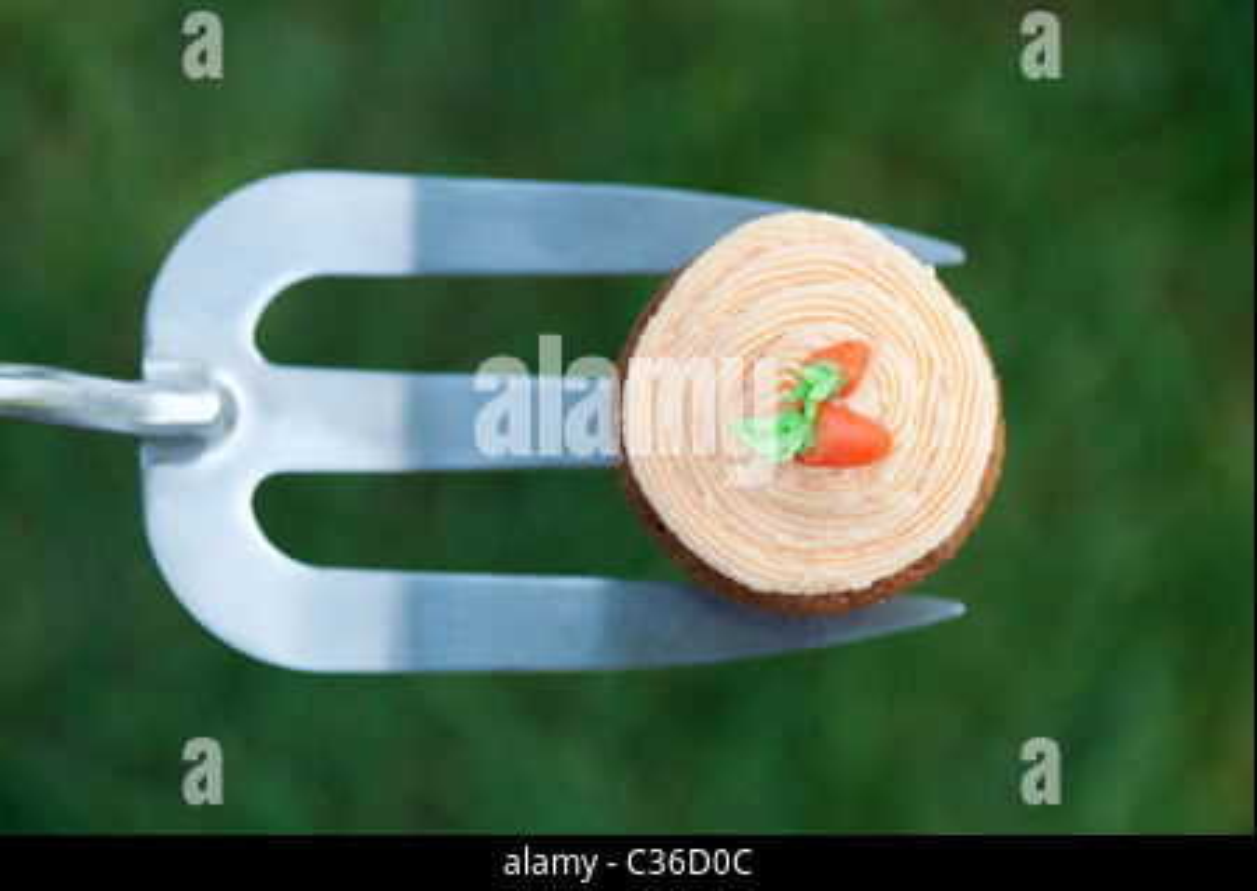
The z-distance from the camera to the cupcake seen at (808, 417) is 12.4 inches.
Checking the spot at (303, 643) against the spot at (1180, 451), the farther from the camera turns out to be the spot at (1180, 451).
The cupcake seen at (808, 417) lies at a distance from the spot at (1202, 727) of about 7.0 inches.
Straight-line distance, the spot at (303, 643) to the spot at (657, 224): 3.9 inches.
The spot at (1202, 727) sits 17.6 inches from the camera.
